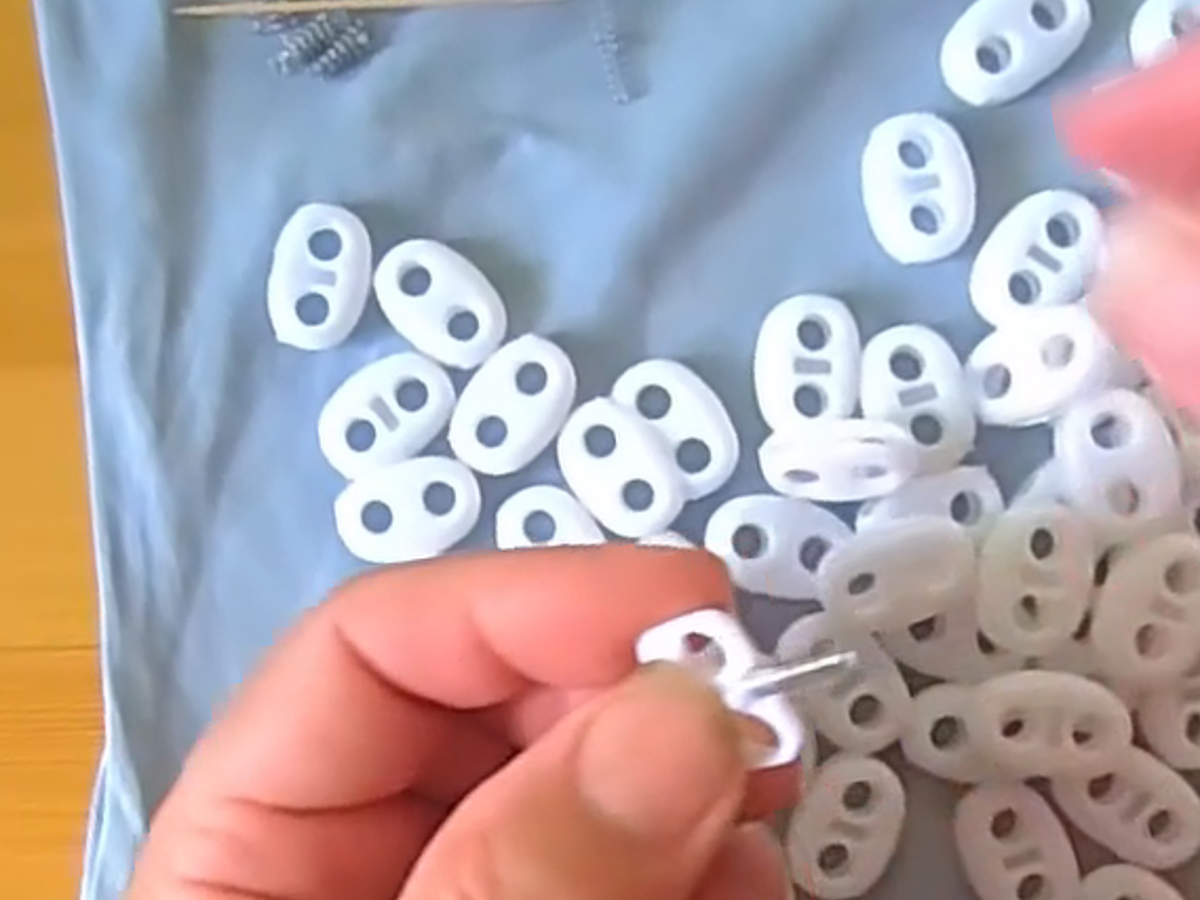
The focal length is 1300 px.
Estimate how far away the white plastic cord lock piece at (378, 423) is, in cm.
20.1
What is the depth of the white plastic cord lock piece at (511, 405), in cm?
19.9
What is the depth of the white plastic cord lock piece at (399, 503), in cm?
20.0
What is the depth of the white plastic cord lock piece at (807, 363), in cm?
19.8
